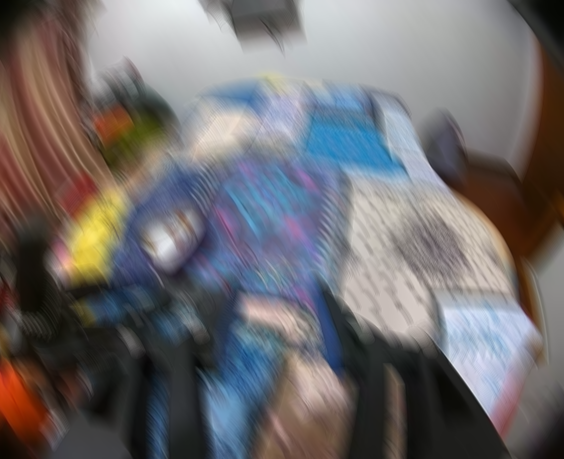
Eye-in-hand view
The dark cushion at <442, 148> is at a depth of ninety-five centimetres.
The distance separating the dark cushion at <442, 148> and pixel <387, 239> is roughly one hundred twenty-six centimetres.
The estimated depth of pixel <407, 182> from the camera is thirty-two centimetres.
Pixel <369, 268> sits twenty-one centimetres from the camera.
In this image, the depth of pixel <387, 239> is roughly twenty-three centimetres.
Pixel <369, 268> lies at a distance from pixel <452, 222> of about thirteen centimetres.
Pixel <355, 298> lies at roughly nineteen centimetres from the camera.
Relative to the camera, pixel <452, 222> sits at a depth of twenty centimetres.
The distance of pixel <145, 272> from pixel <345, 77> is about one hundred forty-four centimetres.
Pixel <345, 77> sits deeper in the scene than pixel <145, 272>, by eighty centimetres.
